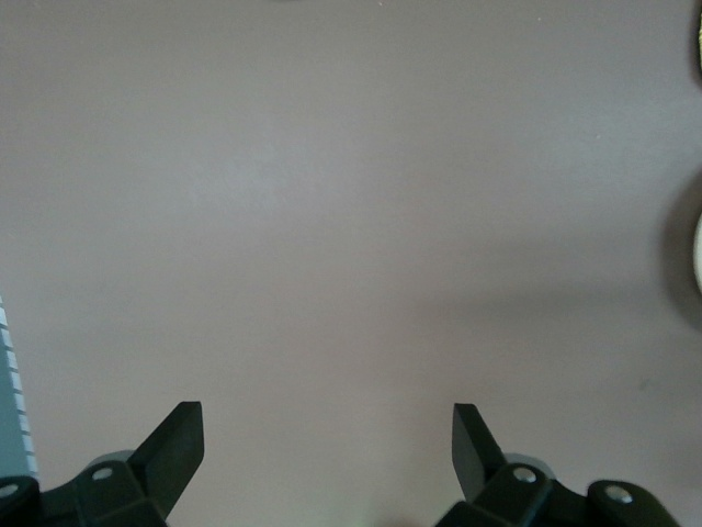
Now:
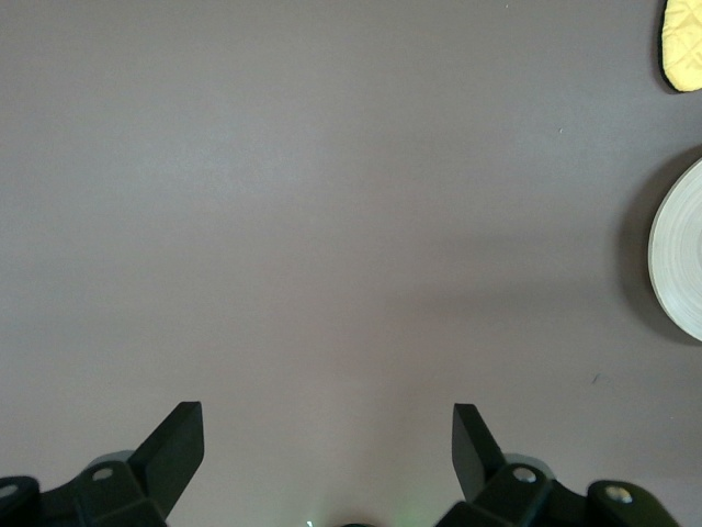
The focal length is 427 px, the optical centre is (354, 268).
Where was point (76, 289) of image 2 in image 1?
[133, 302]
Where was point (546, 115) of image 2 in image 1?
[583, 122]
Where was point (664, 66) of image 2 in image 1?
[701, 67]
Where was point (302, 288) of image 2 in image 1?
[345, 297]
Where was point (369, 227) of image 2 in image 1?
[409, 237]
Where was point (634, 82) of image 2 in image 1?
[673, 85]
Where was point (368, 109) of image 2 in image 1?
[405, 123]
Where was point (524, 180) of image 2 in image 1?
[562, 186]
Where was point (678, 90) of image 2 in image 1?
out of view
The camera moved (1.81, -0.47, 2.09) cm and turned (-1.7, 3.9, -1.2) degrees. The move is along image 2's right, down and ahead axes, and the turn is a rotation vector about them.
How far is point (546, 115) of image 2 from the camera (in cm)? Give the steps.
Match in image 1: (583, 122)
Lens distortion: small
Without the rotation = (583, 122) rotated by (1.7, -3.9, 1.2) degrees = (552, 117)
Disparity in x = 552 − 546 = 6 px, too small to triangulate
Depth by eye ≈ 59.0 cm
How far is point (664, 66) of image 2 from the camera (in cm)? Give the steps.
Match in image 1: (701, 67)
Lens distortion: small
Without the rotation = (701, 67) rotated by (1.7, -3.9, 1.2) degrees = (664, 69)
Disparity in y = 69 − 66 = 3 px, too small to triangulate
Depth by eye ≈ 56.3 cm
